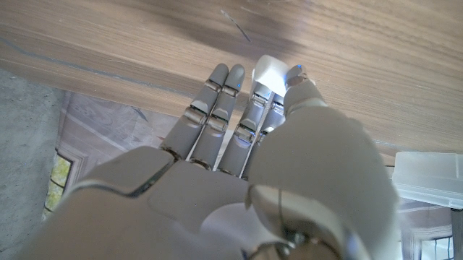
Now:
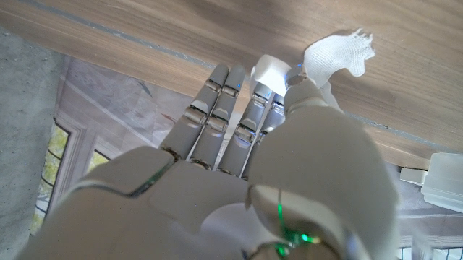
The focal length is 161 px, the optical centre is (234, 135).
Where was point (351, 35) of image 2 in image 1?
hidden
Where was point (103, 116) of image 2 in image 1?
[102, 143]
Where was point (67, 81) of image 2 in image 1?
[68, 114]
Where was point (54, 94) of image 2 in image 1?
[56, 126]
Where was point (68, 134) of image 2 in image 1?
[70, 163]
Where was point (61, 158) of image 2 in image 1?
[64, 186]
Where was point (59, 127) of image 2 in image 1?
[62, 157]
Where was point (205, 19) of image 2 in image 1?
[188, 68]
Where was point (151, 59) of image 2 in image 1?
[146, 93]
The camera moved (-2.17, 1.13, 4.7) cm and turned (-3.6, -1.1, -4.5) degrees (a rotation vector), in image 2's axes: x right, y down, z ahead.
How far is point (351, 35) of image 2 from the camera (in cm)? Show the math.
Match in image 1: hidden, so can't triangulate
Estimated depth ≈ 14.4 cm
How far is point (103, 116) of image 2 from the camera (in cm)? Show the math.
Match in image 1: (102, 143)
Lens distortion: small
Without the rotation = (102, 143) rotated by (3.6, 1.1, 4.5) degrees = (107, 123)
Parallax in y = 123 − 116 = 7 px, too small to triangulate
Estimated depth ≈ 48.6 cm
